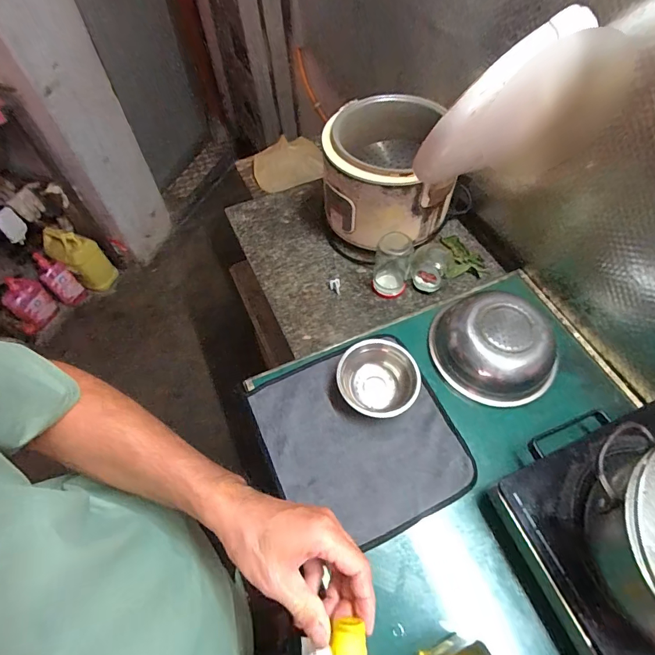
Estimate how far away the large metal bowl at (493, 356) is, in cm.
67.9
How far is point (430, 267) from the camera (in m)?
0.742
